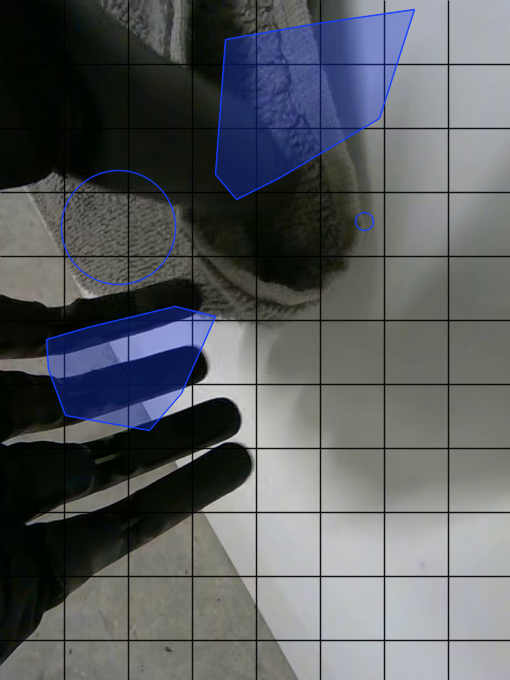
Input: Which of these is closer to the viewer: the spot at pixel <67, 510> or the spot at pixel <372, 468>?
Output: The spot at pixel <372, 468>.
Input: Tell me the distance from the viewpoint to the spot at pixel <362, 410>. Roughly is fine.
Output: 17 centimetres.
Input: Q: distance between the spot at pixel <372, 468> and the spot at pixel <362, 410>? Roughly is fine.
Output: 3 centimetres.
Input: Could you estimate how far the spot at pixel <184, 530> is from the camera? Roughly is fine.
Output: 50 centimetres.
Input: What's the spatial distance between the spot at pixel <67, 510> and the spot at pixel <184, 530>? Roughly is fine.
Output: 14 centimetres.
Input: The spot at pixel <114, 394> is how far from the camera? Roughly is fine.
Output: 14 centimetres.
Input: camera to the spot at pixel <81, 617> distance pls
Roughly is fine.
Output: 43 centimetres.
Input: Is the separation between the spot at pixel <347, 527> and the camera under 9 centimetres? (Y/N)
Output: N.
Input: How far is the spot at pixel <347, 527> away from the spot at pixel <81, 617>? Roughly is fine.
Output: 38 centimetres.
